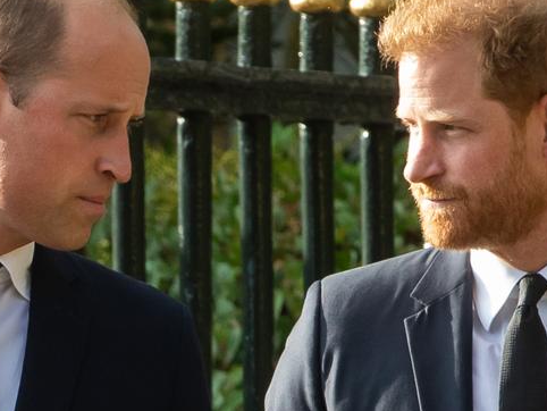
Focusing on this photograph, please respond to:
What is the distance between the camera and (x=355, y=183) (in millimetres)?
12580

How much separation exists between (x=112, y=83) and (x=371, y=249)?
11.6 ft

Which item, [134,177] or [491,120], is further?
[134,177]

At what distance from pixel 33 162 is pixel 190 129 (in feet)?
8.82

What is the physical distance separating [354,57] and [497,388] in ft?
32.7

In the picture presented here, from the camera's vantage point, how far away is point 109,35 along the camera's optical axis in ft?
21.0

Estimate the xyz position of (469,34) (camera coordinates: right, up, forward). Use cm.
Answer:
(38, 33, 694)

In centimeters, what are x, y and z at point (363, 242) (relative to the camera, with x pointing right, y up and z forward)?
(25, -10, 982)

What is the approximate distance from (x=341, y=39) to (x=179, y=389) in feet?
34.3

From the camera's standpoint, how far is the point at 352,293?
23.6 ft

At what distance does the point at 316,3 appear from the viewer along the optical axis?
9239 mm

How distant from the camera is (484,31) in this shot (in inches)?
272

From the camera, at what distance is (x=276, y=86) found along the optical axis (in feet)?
29.9

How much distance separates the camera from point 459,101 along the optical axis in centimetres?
685

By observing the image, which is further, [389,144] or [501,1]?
[389,144]

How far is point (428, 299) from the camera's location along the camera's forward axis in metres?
7.06

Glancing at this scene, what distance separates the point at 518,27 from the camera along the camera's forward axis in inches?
273

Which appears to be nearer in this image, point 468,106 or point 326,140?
point 468,106

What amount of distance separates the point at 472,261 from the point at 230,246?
4.71 metres

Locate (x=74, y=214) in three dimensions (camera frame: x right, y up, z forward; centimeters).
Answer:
(-35, -2, 628)

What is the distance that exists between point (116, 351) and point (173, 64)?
7.28 feet
